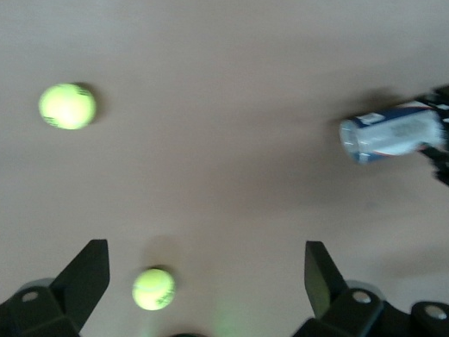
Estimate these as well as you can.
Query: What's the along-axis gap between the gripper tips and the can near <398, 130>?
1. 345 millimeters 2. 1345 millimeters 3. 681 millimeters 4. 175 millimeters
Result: 1
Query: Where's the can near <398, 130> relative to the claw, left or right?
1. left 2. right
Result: 2
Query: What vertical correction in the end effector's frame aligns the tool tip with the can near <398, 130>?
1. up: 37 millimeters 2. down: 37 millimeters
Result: 1
